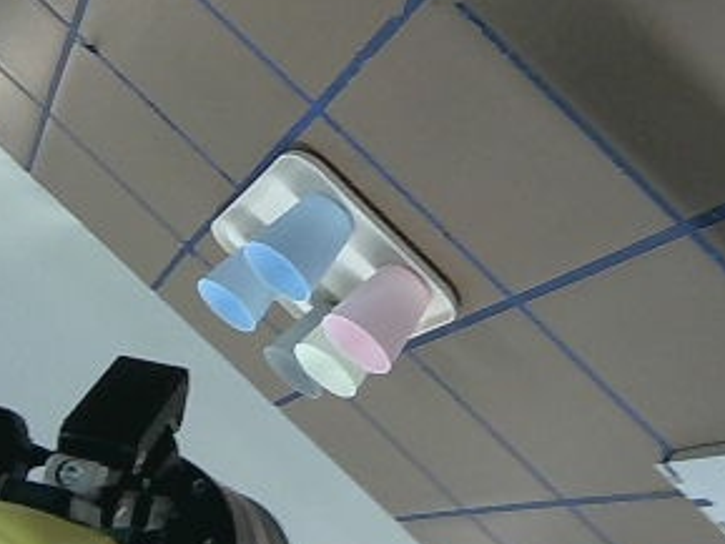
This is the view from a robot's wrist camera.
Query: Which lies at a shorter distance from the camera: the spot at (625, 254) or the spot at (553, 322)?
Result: The spot at (625, 254)
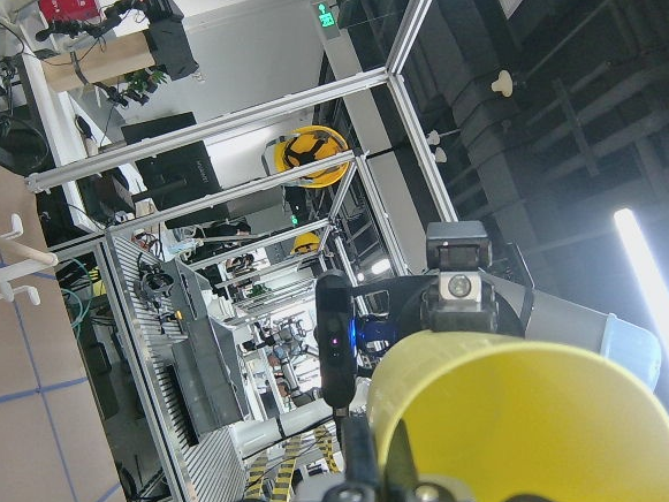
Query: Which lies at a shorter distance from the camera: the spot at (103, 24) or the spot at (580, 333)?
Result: The spot at (580, 333)
